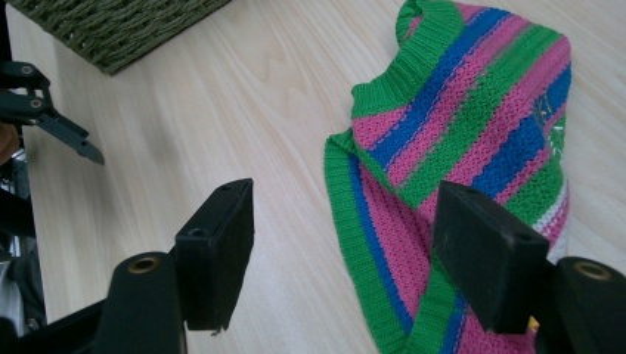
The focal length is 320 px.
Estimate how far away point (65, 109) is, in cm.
31.7
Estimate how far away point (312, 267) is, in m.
0.20
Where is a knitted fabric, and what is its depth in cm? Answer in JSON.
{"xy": [456, 126], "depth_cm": 17.2}
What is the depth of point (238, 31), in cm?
28.9
